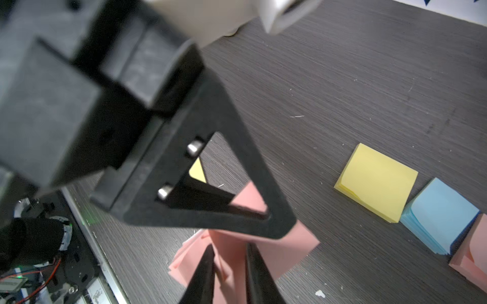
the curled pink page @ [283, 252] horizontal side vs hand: Right
